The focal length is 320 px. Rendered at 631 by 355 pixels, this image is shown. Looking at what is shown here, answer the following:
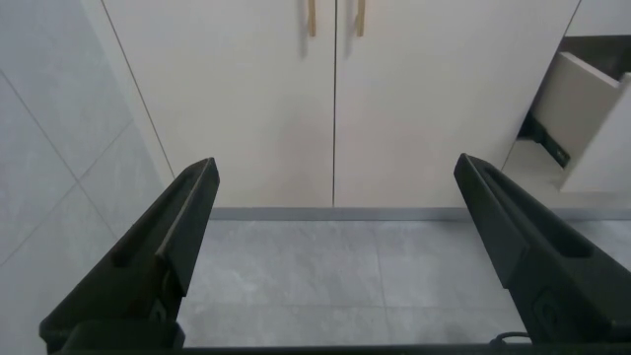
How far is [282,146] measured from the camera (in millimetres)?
706

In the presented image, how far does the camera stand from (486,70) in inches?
22.67

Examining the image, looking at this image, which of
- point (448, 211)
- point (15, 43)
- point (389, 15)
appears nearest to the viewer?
point (15, 43)

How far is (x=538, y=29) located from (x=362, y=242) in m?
0.610

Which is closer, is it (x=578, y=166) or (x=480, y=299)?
(x=578, y=166)

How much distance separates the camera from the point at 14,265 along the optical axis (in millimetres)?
399

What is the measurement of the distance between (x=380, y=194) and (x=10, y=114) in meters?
0.696

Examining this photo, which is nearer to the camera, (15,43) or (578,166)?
(15,43)

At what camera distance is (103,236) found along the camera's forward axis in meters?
0.564

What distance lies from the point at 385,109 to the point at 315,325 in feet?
1.627

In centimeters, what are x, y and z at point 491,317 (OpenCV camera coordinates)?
(40.8, 31.3, 72.3)

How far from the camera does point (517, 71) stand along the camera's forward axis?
0.575 metres

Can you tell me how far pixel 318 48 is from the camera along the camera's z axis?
21.91 inches

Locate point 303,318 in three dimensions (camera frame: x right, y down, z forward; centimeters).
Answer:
(-2.6, 31.3, 72.5)

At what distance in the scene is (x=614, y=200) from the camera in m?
0.799

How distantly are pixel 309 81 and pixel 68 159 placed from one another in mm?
418

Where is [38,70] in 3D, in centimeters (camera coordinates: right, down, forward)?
(-38.3, -15.4, 43.4)

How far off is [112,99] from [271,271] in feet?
1.723

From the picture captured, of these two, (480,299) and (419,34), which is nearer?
(419,34)

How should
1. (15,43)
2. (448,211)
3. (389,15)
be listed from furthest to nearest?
(448,211) → (389,15) → (15,43)

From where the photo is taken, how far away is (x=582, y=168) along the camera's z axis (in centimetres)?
56.1

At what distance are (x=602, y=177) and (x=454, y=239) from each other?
1.257ft

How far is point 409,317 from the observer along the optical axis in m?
0.726
